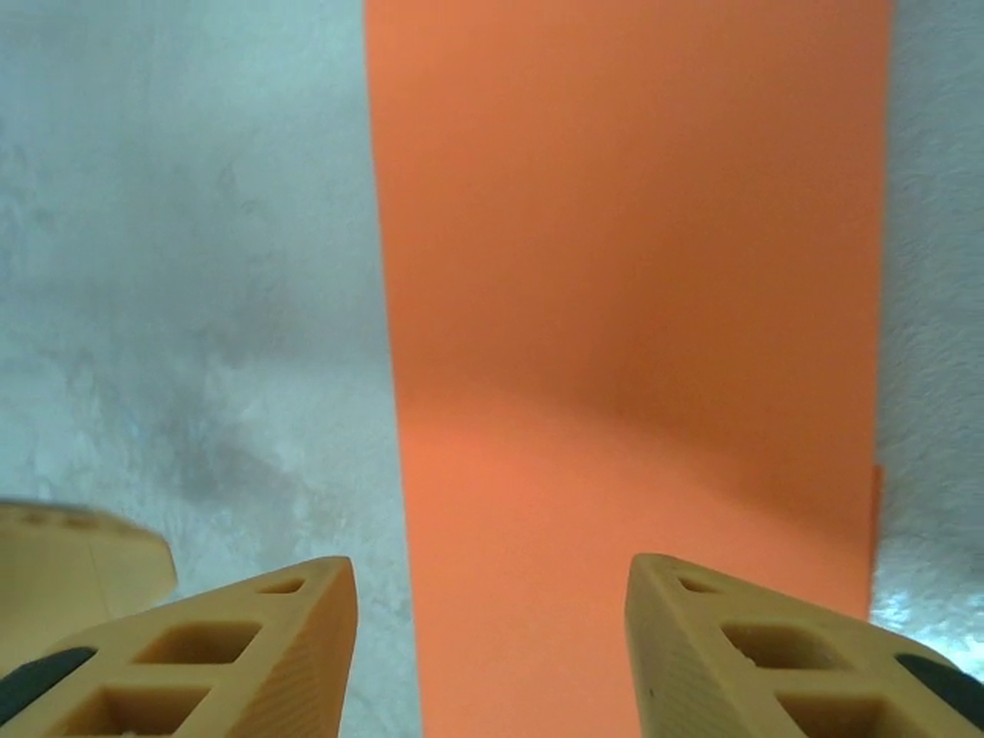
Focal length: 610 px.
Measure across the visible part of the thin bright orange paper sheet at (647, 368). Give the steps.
True span ≈ 10.7 cm
Endpoints: (395, 368), (874, 368)
Span in pixels = 874 − 395 = 479 px
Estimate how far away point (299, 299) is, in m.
0.179
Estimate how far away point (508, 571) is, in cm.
15.0
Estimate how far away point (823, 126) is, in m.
0.099
